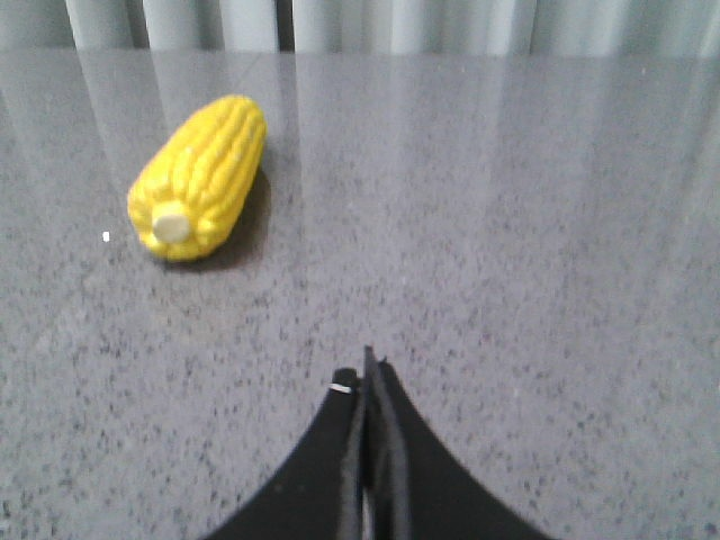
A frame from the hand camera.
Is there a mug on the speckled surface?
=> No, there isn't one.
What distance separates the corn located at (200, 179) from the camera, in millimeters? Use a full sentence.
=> The corn located at (200, 179) has a depth from the camera of 249 millimeters.
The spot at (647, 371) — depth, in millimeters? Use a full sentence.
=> The picture puts the spot at (647, 371) at a depth of 209 millimeters.
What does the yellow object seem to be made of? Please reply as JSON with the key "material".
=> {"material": "plastic"}
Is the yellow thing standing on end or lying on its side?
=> Lying on its side.
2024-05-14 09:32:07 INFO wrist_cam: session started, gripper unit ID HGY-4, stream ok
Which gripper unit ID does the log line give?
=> HGY-4
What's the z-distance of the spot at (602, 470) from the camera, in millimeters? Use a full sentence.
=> Looking through the camera, the spot at (602, 470) is about 172 millimeters away.
